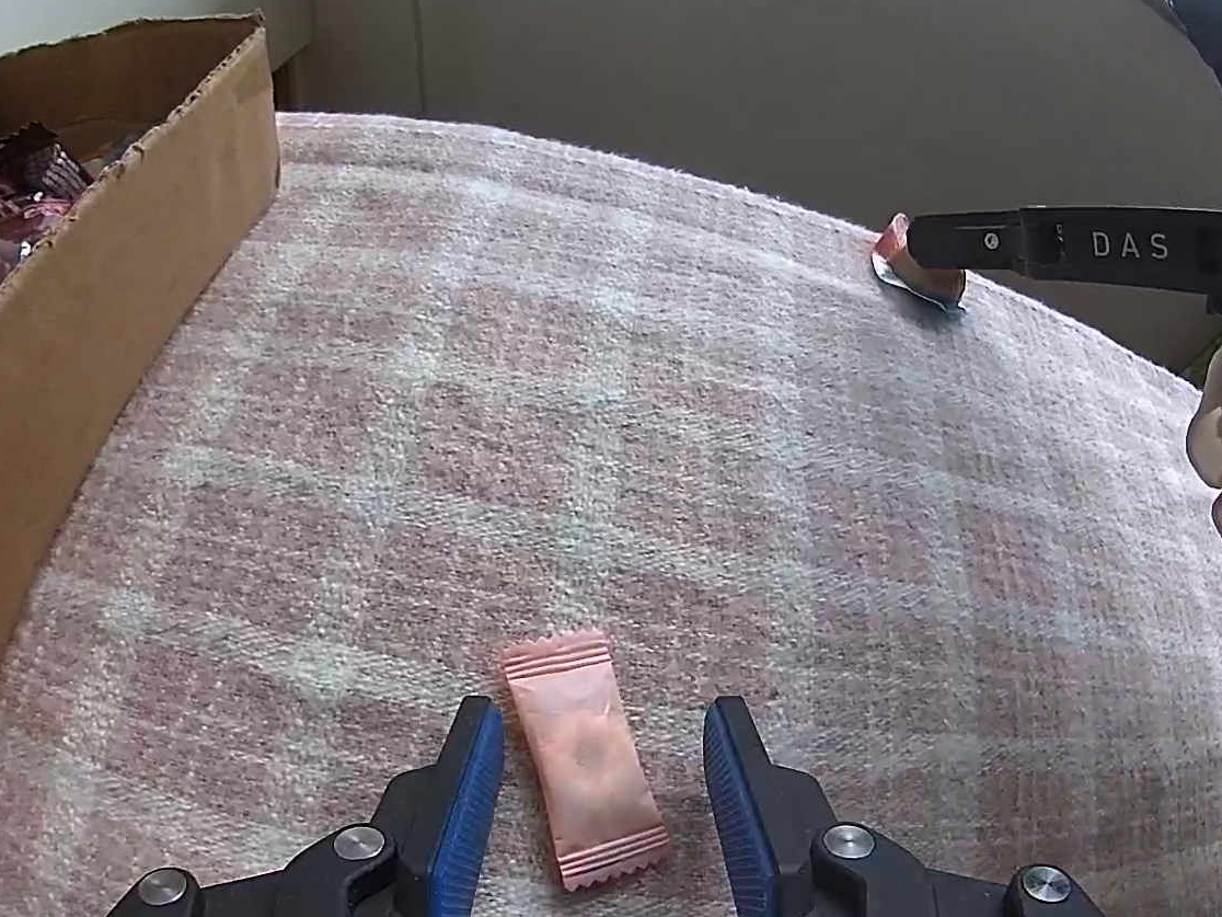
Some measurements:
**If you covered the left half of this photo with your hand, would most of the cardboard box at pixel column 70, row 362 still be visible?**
no

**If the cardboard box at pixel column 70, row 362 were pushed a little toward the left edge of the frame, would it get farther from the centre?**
yes

